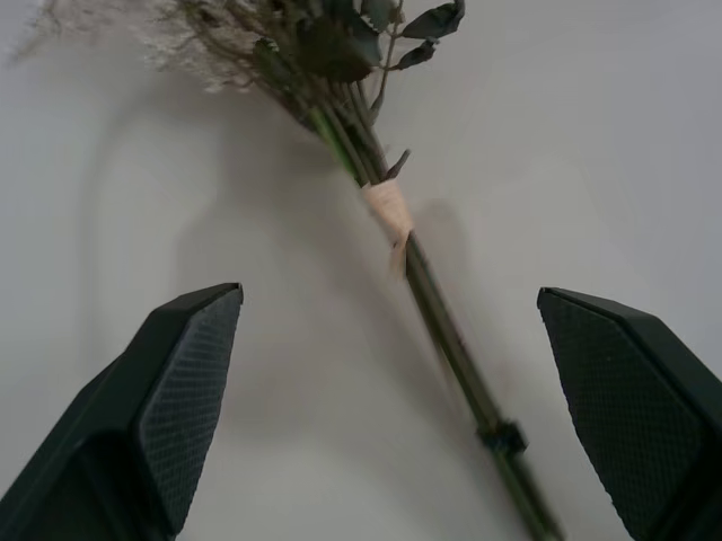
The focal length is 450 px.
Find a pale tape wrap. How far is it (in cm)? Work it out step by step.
Location: (390, 214)
Opposite edges: (384, 231), (412, 220)
Size in the image = √((412 - 384)² + (231 - 220)²) = 30 px
True size ≈ 1.0 cm
Depth = focal length × true size / size in the image = 450 × 1.0 / 30 = 15.0 cm
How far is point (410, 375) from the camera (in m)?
0.161
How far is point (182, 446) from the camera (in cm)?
6.9
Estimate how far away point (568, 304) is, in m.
0.090
